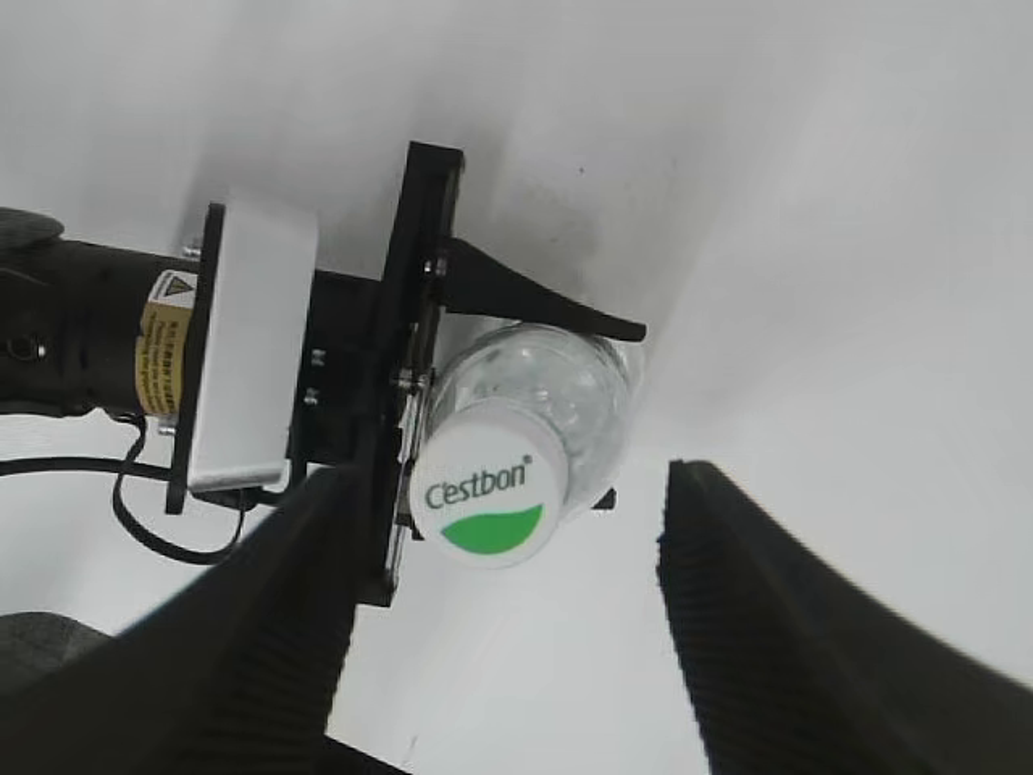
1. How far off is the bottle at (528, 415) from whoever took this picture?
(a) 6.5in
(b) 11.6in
(a)
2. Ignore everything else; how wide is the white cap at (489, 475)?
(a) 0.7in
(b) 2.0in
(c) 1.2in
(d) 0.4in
(c)
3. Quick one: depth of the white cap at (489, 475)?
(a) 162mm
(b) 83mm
(a)
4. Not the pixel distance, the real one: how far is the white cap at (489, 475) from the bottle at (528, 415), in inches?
0.6in
